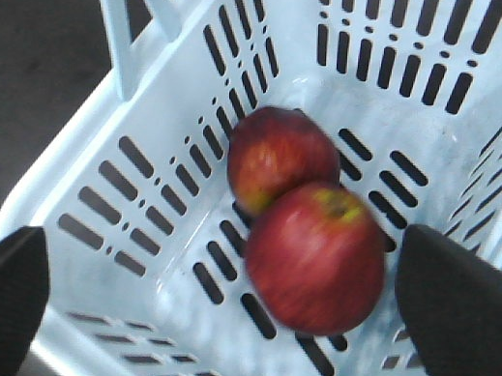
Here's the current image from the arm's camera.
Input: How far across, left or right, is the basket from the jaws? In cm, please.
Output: right: 10.6
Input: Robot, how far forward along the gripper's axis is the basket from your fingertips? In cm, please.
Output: 21.2
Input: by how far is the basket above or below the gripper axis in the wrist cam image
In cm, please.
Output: up: 2.8
